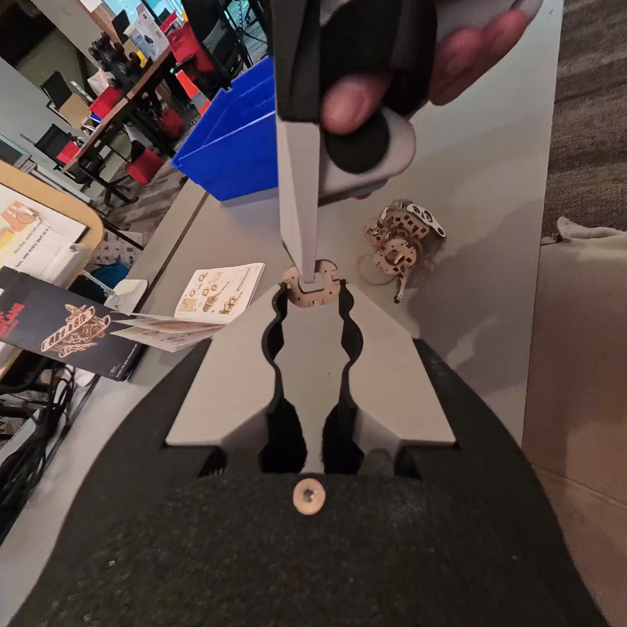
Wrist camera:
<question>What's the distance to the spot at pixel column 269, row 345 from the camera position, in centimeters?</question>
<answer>9.7 cm.</answer>
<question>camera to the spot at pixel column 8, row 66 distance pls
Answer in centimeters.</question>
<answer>458.6 cm.</answer>
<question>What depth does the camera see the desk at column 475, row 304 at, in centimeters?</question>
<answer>19.9 cm.</answer>
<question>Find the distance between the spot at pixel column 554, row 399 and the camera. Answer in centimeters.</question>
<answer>20.1 cm.</answer>
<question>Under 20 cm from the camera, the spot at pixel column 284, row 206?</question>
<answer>Yep.</answer>
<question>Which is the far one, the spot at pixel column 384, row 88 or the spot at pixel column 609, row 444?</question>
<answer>The spot at pixel column 609, row 444.</answer>
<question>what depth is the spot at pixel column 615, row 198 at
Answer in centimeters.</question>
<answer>75.1 cm.</answer>
